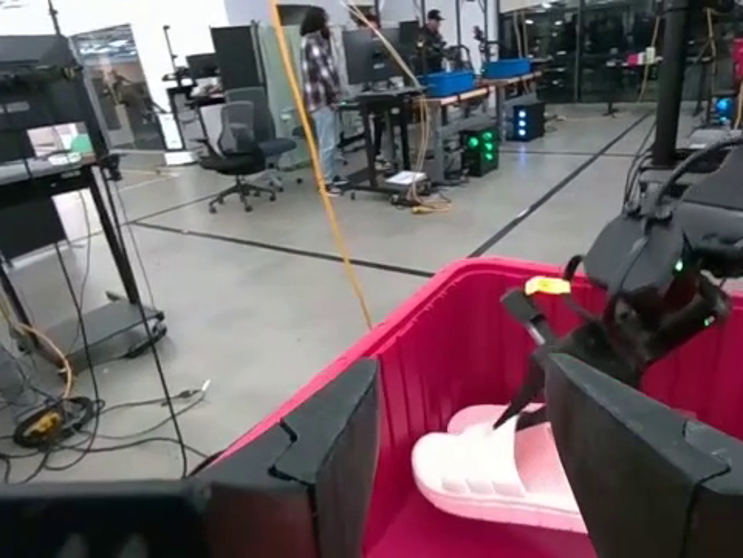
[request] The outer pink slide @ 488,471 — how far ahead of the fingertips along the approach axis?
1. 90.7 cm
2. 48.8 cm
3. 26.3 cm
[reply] 3
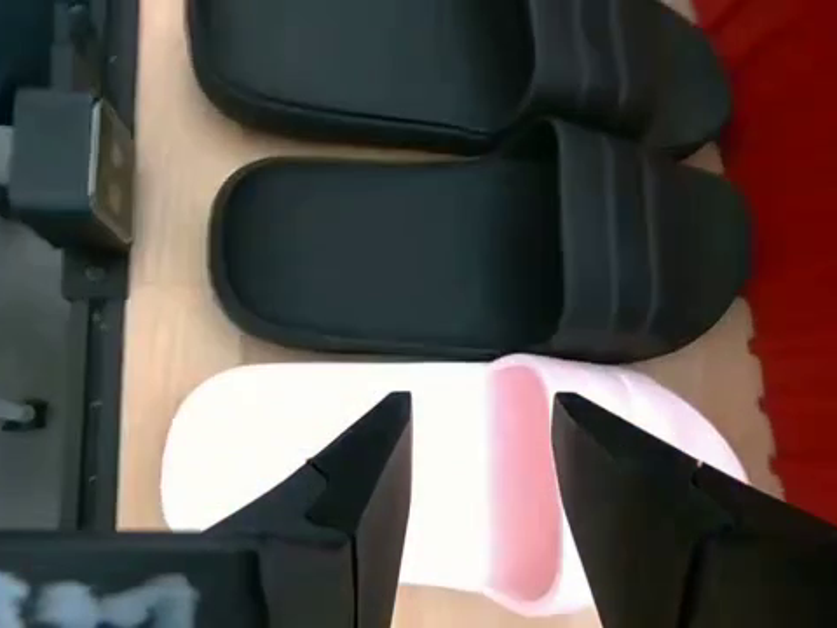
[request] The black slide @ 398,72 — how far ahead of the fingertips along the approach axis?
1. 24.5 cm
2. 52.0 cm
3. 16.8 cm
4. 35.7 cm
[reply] 3
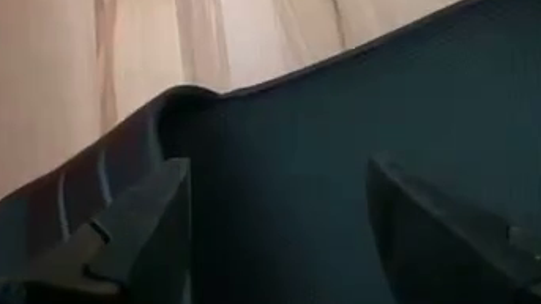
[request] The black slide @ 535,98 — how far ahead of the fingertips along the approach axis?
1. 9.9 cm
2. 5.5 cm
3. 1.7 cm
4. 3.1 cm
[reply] 2
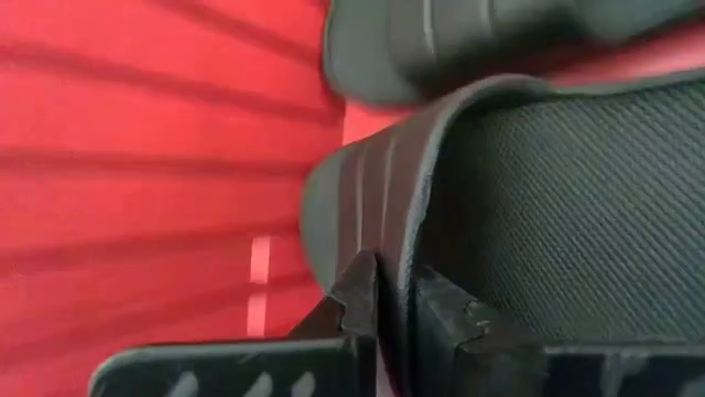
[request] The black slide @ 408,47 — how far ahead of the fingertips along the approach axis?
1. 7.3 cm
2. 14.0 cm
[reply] 1
